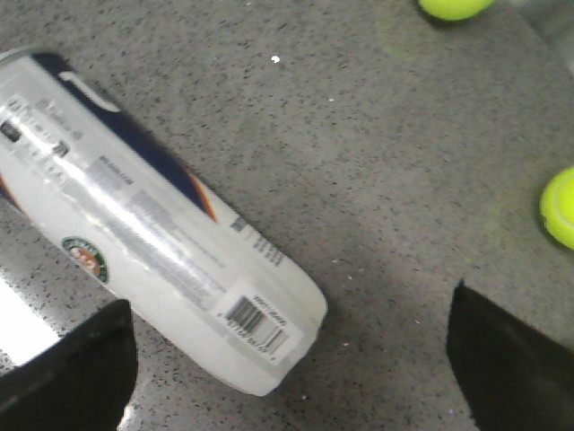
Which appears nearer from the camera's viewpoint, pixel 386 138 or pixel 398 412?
pixel 398 412

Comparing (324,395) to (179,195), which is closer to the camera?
(179,195)

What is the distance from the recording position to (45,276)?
0.259 meters

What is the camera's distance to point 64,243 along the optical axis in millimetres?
218

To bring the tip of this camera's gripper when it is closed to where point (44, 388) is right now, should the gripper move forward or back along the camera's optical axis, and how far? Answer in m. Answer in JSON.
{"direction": "back", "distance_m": 0.042}

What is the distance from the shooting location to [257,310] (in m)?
0.215

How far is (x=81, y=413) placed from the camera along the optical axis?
0.282 feet

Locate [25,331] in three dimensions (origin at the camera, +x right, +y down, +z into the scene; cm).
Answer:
(-14.5, 7.1, 25.0)

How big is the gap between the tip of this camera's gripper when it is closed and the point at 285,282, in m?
0.107

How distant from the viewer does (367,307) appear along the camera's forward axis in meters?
0.304

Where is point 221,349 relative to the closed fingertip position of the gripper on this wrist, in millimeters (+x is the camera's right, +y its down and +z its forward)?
(-34, 38, 98)

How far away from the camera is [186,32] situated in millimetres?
314

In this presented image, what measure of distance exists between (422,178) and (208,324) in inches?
8.12

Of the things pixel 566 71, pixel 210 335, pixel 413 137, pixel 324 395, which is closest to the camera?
pixel 210 335

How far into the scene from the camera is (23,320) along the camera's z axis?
0.251 metres

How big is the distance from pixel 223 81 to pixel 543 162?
10.66 inches

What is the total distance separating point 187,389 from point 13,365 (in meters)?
0.096

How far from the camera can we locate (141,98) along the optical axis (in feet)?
0.972

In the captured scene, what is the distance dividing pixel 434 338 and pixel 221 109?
0.219 meters

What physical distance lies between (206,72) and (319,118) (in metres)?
0.087

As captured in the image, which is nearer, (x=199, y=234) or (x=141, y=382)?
(x=199, y=234)

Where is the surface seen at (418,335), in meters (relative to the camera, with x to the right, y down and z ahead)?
(0.093, 0.091, 0.309)

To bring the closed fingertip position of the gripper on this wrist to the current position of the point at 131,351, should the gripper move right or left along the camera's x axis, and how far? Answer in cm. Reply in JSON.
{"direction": "left", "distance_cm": 4.0}

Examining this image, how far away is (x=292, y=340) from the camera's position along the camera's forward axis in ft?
0.717

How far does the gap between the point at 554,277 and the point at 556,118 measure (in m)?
0.140

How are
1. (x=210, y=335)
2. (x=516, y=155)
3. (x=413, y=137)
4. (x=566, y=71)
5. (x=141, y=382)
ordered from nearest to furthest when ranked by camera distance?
(x=210, y=335)
(x=141, y=382)
(x=413, y=137)
(x=516, y=155)
(x=566, y=71)

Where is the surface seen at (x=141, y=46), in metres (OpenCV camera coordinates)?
(-0.097, -0.108, 0.303)
